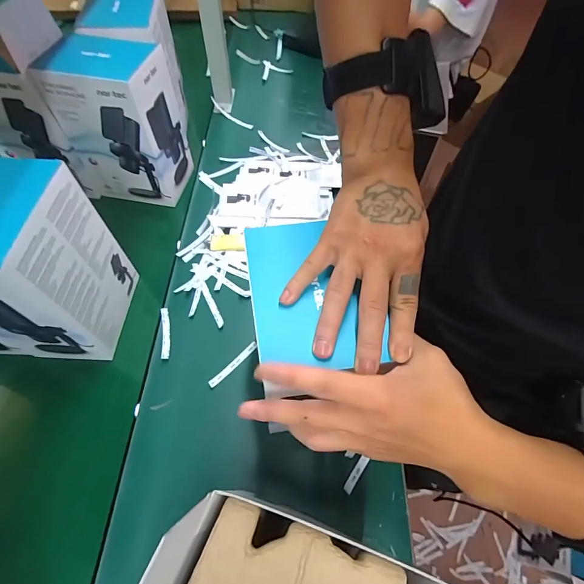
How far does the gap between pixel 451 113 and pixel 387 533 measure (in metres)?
1.524

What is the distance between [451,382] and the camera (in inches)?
9.71

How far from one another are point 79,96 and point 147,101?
3.61 inches

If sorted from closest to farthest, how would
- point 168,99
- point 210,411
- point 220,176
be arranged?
point 210,411
point 168,99
point 220,176

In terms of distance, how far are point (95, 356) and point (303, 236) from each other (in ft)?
1.190

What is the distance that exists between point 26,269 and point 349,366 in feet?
1.043

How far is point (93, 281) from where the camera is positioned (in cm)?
44.3

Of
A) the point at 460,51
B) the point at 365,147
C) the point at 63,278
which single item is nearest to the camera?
the point at 365,147

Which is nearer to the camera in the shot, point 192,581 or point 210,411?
point 192,581

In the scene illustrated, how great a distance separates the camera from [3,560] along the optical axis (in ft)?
1.689

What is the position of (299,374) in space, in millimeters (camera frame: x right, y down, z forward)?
(5, 55, 228)

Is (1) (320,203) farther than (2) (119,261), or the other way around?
(1) (320,203)

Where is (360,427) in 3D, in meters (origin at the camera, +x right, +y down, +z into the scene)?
(0.047, 0.093, 0.238)

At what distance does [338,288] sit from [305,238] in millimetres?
86

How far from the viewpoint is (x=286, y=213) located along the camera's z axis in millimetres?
624

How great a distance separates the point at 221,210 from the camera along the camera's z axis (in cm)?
62.7

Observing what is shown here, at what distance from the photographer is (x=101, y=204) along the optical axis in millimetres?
679

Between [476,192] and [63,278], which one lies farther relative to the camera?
[63,278]

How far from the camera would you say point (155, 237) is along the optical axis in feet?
2.458

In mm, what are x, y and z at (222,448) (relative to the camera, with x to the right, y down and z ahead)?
(-88, 200, 438)

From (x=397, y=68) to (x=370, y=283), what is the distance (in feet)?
0.514

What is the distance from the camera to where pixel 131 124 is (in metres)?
0.520

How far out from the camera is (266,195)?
2.092 feet
